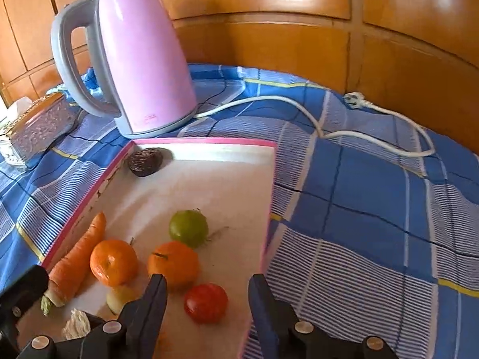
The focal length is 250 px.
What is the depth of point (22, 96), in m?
0.870
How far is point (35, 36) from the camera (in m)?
0.551
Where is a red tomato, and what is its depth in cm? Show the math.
Location: (206, 302)
Opposite edges: (183, 303), (228, 303)
Apparent size = 228 - 183 = 45 px
Physical size: about 3.1 cm
Depth = focal length * physical size / apparent size = 250 * 3.1 / 45 = 17.2 cm
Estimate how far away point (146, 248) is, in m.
0.225
